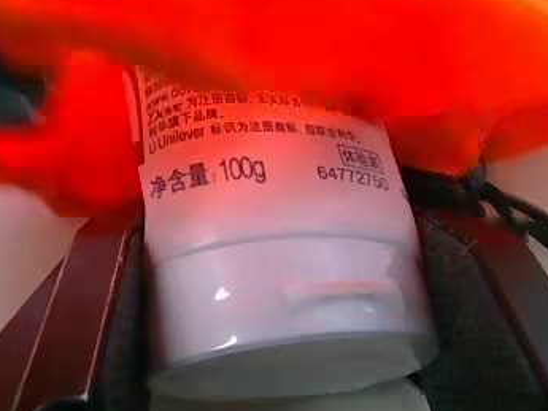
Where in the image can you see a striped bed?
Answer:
I can't spot any striped bed.
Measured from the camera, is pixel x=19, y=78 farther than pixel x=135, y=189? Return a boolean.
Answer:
False
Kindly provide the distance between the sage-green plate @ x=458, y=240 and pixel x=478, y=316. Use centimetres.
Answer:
No sage-green plate in view, so I can't say.
